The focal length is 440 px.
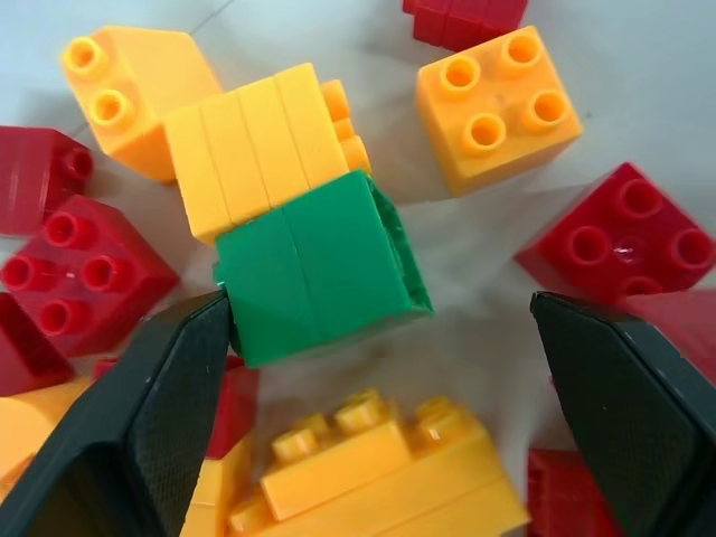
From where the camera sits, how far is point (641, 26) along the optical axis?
4.54 inches

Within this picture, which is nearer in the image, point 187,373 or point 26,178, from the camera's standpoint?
point 187,373

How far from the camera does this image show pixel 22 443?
9.6 centimetres

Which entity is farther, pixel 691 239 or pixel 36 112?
pixel 36 112

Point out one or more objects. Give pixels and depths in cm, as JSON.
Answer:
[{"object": "green block", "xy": [319, 267], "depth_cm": 9.2}]

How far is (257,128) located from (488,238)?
0.064 metres

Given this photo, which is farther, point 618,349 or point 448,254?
point 448,254

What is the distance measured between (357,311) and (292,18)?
9.6cm

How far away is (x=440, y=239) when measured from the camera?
11.7 centimetres

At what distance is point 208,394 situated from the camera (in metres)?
0.082

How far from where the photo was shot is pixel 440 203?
0.118 meters

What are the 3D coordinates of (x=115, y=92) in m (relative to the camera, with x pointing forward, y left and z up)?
(0.102, 0.057, 0.042)

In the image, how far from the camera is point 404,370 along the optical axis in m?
0.114

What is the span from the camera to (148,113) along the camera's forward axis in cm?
10.2

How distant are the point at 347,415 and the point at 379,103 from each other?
0.275 ft

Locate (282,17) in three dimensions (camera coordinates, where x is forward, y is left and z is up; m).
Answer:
(0.132, 0.023, 0.076)

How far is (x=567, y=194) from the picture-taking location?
113 millimetres
